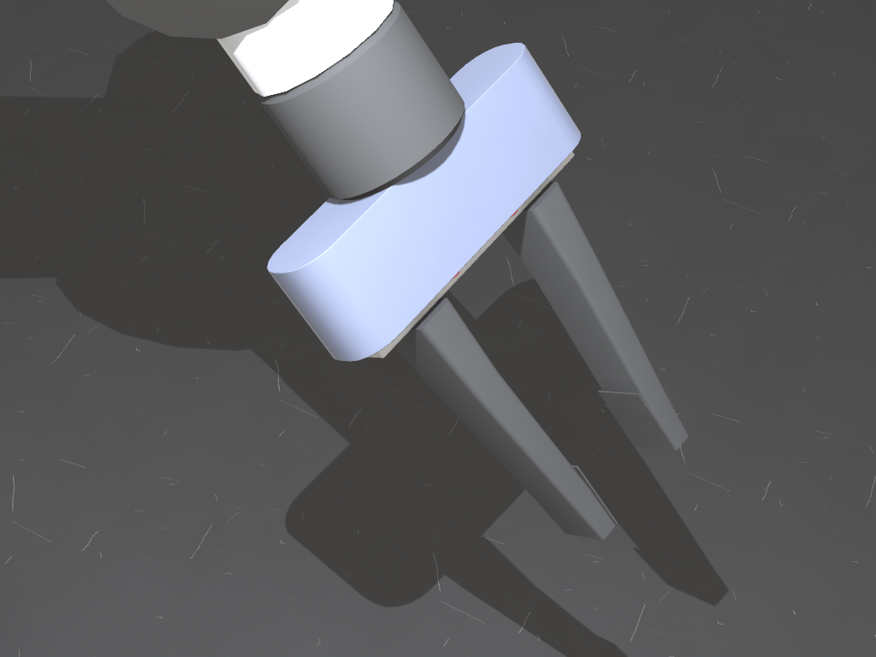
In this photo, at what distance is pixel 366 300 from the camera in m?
0.622

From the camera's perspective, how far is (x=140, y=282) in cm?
103.3

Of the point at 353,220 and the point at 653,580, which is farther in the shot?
the point at 653,580

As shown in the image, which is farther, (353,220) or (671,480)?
(671,480)

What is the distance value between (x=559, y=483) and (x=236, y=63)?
194 millimetres

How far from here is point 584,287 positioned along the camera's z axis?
68.2 cm

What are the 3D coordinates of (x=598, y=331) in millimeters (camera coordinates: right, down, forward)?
(61, 1, 693)

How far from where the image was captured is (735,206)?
110.0 centimetres

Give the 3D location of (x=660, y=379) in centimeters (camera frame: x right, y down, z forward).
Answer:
(12.1, 2.8, 99.9)

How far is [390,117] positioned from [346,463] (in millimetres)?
364

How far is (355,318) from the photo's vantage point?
622 mm

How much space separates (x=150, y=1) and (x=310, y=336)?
1.423ft

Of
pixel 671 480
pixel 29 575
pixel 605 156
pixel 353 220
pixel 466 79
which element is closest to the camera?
pixel 353 220

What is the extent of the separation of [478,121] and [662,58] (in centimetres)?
57.6

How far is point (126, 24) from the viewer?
47.20 inches

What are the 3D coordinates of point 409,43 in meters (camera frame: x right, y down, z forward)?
(-0.010, -0.096, 0.619)

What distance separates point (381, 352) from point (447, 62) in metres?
0.578

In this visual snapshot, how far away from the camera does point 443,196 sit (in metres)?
0.639

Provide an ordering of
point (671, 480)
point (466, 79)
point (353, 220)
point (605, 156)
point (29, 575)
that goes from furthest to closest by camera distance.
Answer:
1. point (605, 156)
2. point (671, 480)
3. point (29, 575)
4. point (466, 79)
5. point (353, 220)

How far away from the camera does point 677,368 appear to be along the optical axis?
3.297 feet

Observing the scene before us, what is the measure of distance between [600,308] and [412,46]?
0.130m

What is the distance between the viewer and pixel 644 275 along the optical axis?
1055 millimetres
